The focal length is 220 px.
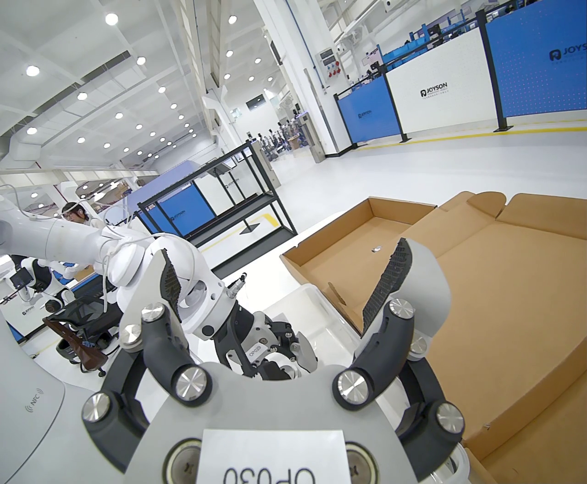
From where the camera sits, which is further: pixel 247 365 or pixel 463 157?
pixel 463 157

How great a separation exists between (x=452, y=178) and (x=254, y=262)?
82.21 inches

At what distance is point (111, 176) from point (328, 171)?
15.977 feet

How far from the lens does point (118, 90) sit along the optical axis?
12.719 feet

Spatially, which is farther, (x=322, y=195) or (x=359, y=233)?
(x=322, y=195)

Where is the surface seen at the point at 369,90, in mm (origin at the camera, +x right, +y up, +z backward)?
(1423, 2478, -3447)

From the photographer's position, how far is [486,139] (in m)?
2.169

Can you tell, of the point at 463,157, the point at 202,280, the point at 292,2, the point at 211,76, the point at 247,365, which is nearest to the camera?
the point at 247,365

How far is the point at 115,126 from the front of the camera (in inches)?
192.04

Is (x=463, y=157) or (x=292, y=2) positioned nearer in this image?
(x=463, y=157)

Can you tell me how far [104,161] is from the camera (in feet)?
17.384

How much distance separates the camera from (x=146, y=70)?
12.559 ft

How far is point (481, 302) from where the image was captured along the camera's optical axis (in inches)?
10.66

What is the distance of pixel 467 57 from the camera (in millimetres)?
2099

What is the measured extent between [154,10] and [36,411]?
4562 mm

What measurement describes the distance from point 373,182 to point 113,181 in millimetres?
5643

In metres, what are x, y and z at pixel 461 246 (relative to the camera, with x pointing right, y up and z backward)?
(0.305, -0.004, -0.364)

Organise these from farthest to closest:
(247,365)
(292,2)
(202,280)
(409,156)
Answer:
(292,2), (409,156), (202,280), (247,365)

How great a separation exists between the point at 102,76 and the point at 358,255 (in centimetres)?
519.5

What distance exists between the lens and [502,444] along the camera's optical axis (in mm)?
204

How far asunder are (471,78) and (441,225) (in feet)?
10.111

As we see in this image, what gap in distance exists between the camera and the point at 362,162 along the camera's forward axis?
140.50 inches

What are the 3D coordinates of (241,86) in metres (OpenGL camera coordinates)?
(-1.015, 3.920, -5.405)
